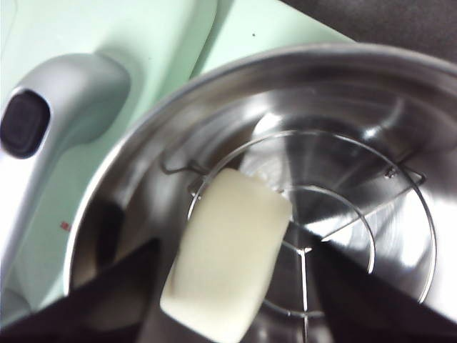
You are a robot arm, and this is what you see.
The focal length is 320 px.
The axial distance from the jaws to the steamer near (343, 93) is 0.9 cm.
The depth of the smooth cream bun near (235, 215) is 10.7 cm.
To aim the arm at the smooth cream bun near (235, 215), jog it 0.0 cm to the left and 2.0 cm up.
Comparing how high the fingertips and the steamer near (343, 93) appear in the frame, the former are lower.
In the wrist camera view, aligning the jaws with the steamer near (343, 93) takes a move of 3.6 cm to the right and 5.7 cm up.
